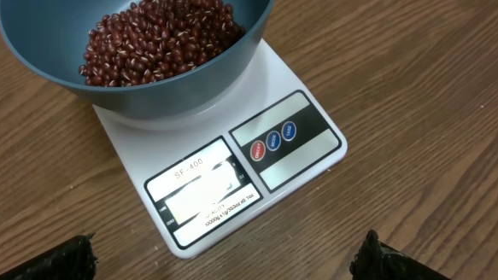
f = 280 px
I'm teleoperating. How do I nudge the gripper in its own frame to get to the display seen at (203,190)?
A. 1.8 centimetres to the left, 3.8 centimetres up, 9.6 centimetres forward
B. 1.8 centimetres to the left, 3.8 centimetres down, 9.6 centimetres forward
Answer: B
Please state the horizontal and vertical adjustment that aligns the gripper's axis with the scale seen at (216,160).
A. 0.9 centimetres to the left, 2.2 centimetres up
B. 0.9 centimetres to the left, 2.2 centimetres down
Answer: B
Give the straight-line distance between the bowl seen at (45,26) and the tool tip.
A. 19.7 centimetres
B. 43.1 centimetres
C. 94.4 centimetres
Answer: A
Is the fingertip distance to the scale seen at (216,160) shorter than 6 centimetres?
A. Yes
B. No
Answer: B
